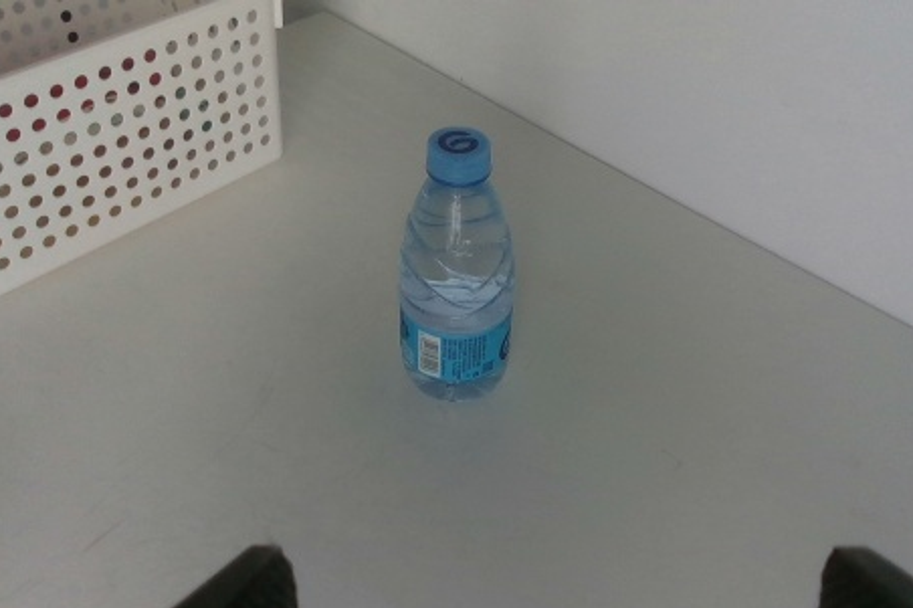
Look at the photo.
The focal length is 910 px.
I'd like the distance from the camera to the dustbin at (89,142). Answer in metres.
Close to 0.559 m.

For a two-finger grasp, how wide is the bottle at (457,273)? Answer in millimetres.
Best guess: 62 mm.

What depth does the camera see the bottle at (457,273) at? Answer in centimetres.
The camera is 48.1 cm from the bottle at (457,273).

